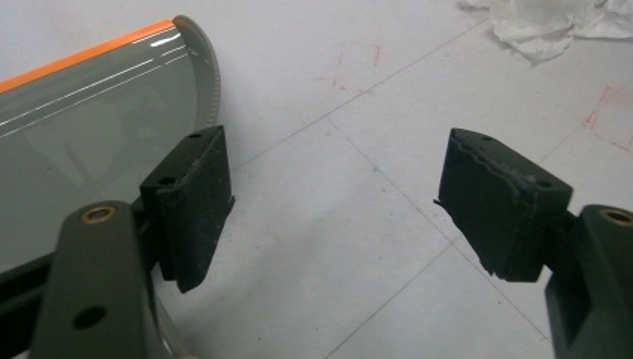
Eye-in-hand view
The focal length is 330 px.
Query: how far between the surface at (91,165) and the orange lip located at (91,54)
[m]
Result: As the crow flies, the surface at (91,165) to the orange lip located at (91,54) is 0.077 meters.
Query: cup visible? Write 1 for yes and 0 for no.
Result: 0
